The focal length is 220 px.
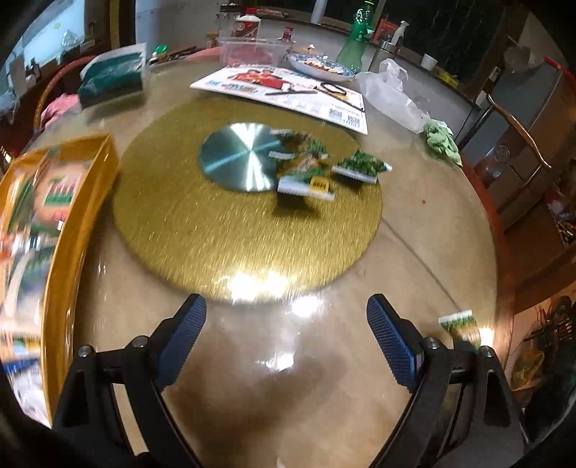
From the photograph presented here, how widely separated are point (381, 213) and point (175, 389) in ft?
0.88

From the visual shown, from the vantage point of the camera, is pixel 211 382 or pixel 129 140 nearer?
pixel 211 382

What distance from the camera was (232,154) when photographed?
0.23 meters

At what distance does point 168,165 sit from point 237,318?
0.17 m

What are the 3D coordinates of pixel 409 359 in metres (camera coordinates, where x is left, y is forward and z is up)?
(-0.046, 0.065, -0.045)

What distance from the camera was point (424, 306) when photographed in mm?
208

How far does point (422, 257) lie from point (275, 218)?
19.1cm

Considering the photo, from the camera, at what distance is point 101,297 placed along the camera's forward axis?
147mm

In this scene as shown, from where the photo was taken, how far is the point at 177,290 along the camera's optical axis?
171 millimetres

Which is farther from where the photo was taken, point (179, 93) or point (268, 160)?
point (179, 93)

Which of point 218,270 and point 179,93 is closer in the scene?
point 218,270

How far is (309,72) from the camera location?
0.40 metres

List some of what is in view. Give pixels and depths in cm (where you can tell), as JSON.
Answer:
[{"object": "gold tray", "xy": [61, 259]}, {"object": "green bottle", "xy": [355, 43]}, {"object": "plate", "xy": [317, 66]}, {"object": "gold turntable", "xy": [234, 234], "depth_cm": 18.6}, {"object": "printed flyer", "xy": [284, 90], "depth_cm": 33.7}, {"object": "green cloth", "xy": [441, 142], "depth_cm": 35.8}]

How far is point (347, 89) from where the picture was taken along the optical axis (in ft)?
1.38

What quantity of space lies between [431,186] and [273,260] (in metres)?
0.32

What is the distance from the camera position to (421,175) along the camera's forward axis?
1.079 ft

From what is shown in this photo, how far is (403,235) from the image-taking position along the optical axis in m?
0.25

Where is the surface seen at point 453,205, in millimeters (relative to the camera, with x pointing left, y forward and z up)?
(-306, 316, 60)
